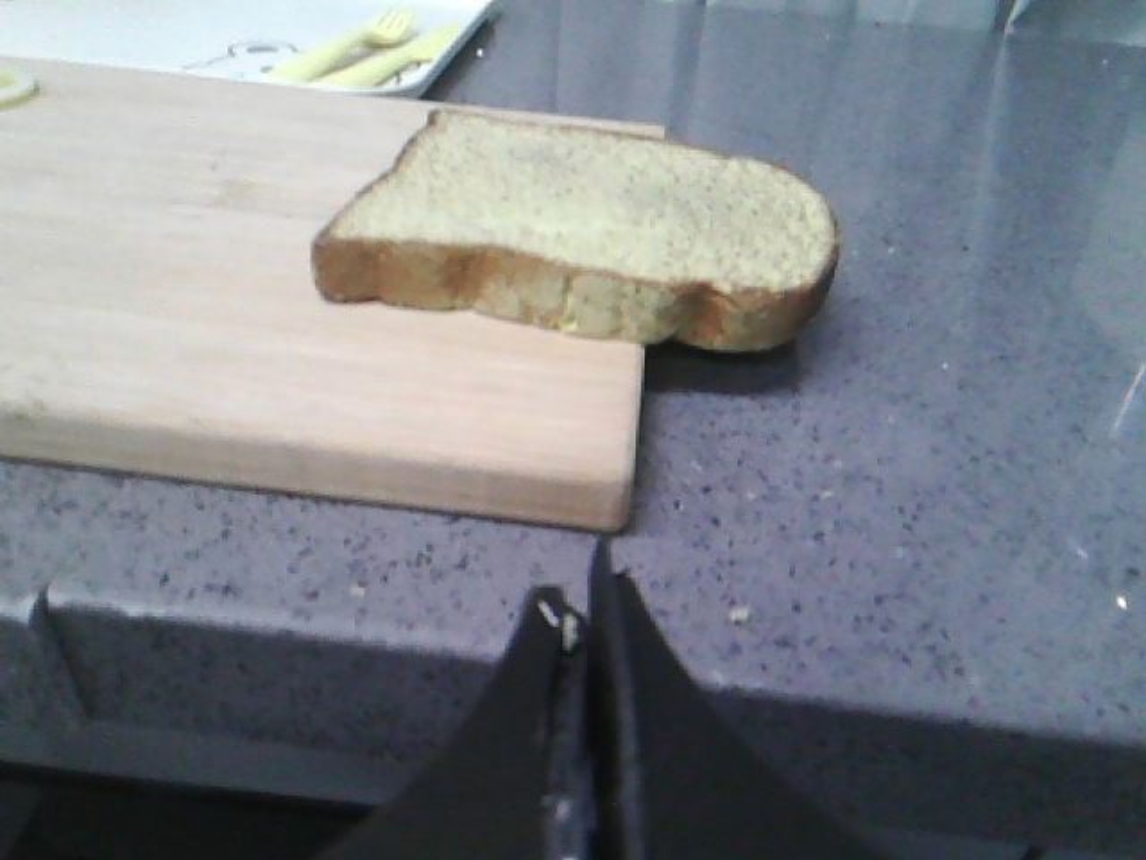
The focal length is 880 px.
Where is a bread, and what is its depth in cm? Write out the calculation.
Location: (582, 232)
Edge pixels: (353, 199), (834, 267)
Span in pixels = sqrt((834 - 353)^2 + (267 - 199)^2) = 486 px
Actual span: about 14.1 cm
Depth = focal length * actual span / span in pixels = 880 * 14.1 / 486 = 25.5 cm
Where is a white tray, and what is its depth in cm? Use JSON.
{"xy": [233, 40], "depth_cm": 49.8}
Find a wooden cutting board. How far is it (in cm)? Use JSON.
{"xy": [172, 344], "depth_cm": 22.6}
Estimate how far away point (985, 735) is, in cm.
16.9
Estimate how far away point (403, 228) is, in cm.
24.9
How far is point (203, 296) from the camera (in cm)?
24.7
